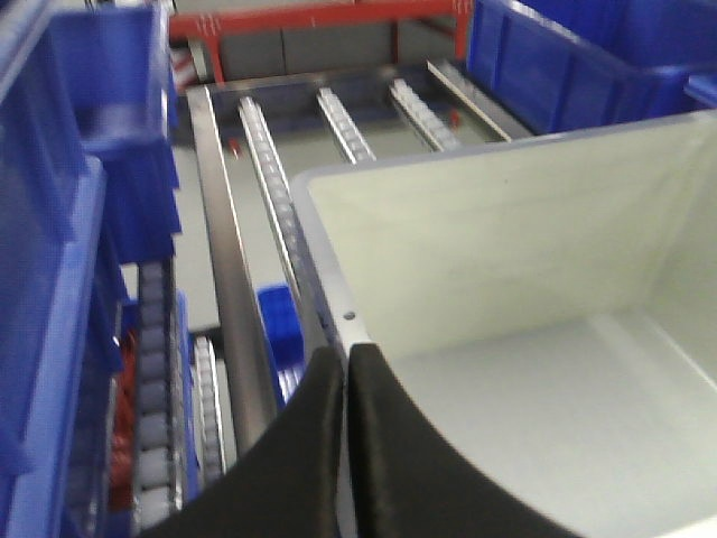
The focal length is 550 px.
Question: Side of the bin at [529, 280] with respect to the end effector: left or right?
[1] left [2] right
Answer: 2

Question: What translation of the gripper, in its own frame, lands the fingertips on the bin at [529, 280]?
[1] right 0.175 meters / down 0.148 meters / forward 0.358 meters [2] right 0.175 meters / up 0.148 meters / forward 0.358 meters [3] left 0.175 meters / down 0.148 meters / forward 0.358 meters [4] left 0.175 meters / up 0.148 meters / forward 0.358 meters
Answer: 1

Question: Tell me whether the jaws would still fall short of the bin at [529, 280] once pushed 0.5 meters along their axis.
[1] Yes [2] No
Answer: 2

